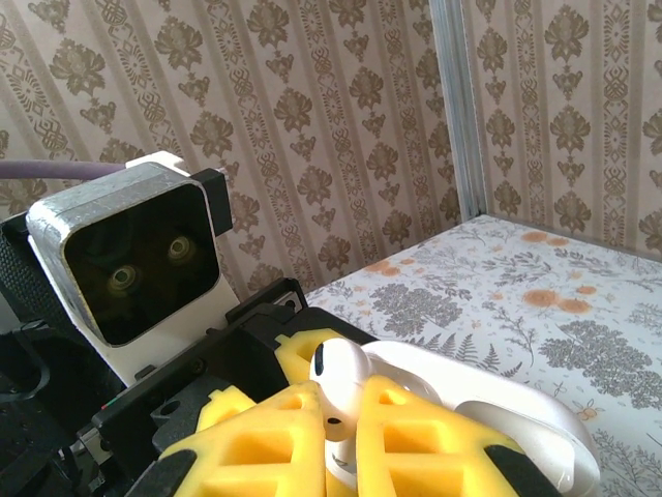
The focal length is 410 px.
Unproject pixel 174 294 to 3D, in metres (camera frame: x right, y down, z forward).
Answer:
(-0.051, 0.015, 0.129)

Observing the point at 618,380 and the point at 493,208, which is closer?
the point at 618,380

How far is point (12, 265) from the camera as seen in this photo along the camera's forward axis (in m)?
0.161

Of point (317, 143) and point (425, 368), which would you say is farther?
point (317, 143)

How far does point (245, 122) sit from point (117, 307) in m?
0.595

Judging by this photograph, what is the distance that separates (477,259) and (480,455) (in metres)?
0.626

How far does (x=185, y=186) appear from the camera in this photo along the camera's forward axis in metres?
0.116

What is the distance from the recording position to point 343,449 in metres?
0.094

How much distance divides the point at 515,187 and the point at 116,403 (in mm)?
775

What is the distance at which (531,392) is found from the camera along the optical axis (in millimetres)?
83

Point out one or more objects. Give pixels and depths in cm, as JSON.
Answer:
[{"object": "case", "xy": [517, 414], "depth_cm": 8.1}]

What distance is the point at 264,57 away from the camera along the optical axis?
0.644 meters

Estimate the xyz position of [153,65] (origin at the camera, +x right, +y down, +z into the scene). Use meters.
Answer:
(-0.266, -0.269, 0.590)

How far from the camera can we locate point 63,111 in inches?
22.15

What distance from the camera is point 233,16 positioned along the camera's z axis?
0.612 meters

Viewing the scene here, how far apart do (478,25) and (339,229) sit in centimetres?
43.5

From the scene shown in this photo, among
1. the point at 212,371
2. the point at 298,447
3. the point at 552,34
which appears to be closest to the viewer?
the point at 298,447

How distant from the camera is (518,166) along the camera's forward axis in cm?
73.6
